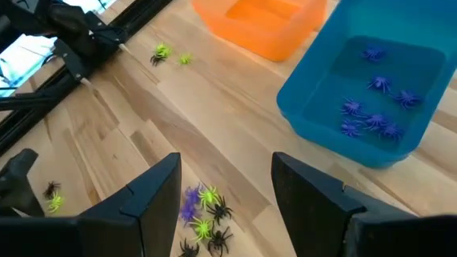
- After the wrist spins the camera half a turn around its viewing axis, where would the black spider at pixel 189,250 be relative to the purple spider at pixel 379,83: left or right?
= right
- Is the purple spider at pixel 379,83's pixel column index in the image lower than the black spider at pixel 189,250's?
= no
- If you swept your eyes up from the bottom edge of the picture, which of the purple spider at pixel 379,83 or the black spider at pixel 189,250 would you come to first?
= the black spider
